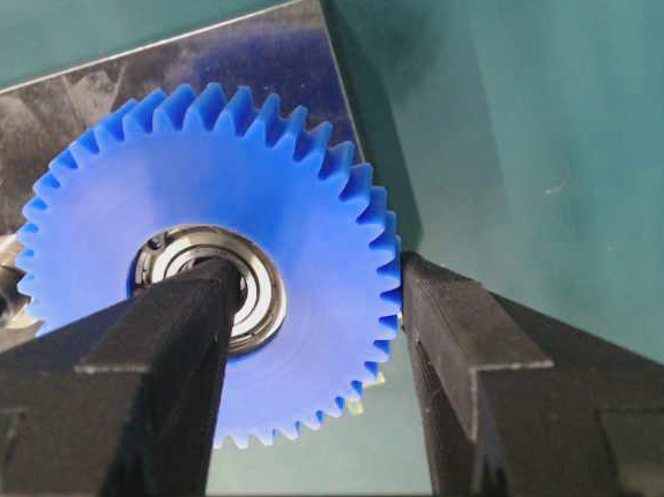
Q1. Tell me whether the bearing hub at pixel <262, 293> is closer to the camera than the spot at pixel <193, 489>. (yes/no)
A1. No.

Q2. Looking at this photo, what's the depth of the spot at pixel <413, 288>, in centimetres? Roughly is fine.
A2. It's 14 centimetres away.

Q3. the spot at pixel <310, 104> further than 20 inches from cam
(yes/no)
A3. No.

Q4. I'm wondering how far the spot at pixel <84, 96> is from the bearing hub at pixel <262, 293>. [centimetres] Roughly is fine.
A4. roughly 10 centimetres

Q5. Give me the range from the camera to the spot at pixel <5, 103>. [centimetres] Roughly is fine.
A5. 22 centimetres from the camera.

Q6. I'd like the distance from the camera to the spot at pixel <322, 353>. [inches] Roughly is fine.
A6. The spot at pixel <322, 353> sits about 6 inches away.

